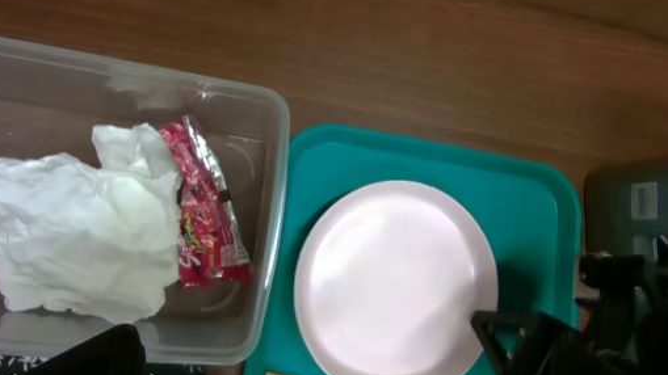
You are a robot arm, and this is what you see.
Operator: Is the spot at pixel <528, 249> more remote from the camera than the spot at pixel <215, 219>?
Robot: yep
